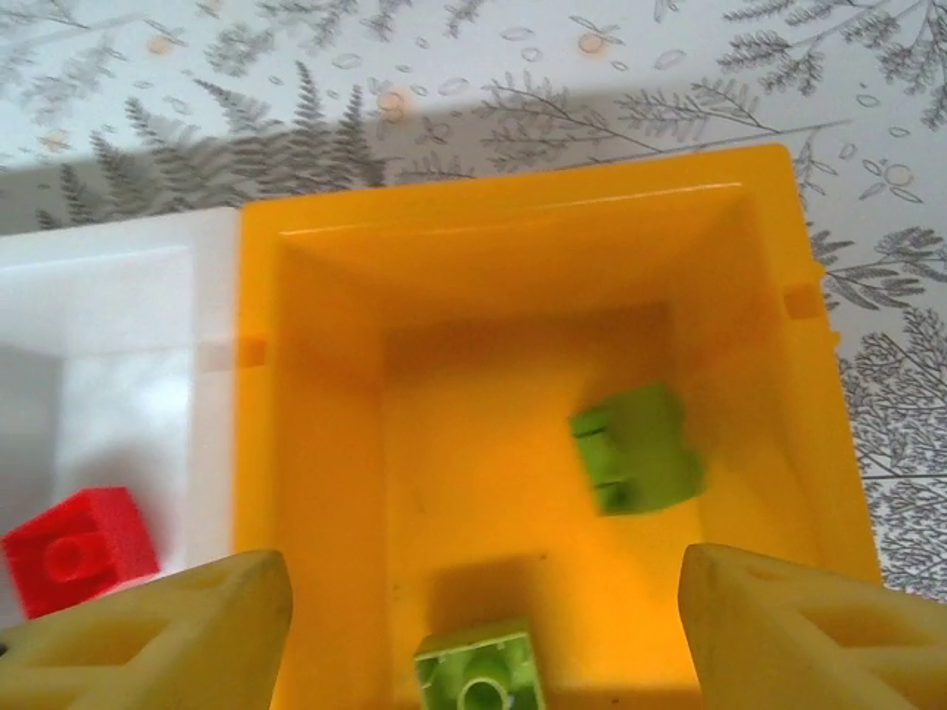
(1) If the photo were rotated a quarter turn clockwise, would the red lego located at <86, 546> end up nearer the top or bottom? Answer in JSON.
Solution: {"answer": "top"}
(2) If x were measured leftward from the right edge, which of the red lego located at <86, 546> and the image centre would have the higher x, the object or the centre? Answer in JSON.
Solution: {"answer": "the object"}
